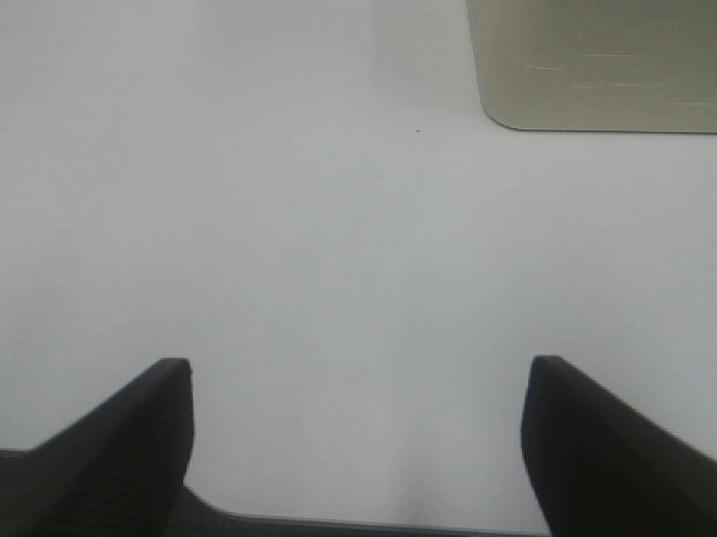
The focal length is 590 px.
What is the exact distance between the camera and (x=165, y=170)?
0.392 metres

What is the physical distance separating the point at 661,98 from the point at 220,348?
0.310 m

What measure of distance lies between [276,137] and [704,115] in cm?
28.3

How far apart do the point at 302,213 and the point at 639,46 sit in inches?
8.61

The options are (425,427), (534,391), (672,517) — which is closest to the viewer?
(672,517)

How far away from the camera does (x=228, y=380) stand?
0.320 m

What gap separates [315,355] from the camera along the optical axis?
0.327 meters

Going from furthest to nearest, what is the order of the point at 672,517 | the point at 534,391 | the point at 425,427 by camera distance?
the point at 425,427 → the point at 534,391 → the point at 672,517

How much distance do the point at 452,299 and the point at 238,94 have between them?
22.1 cm

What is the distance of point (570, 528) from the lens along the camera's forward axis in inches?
4.02

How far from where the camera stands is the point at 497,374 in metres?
0.321

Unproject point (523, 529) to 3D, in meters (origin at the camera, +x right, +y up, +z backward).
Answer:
(0.076, -0.120, -0.282)

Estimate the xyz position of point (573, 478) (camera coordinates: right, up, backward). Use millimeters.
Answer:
(35, -34, -100)

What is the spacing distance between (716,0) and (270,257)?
0.277 metres

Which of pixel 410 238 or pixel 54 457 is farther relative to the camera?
pixel 410 238

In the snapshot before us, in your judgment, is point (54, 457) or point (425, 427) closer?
point (54, 457)

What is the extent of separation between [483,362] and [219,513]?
0.152 meters

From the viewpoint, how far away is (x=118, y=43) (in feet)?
1.497

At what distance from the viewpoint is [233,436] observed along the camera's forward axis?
12.03 inches

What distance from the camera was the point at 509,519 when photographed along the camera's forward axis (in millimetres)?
285

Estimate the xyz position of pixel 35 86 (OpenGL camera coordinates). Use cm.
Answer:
(-23.5, 13.3, -43.1)

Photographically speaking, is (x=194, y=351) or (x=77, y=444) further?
(x=194, y=351)

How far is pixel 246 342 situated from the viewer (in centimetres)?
33.1
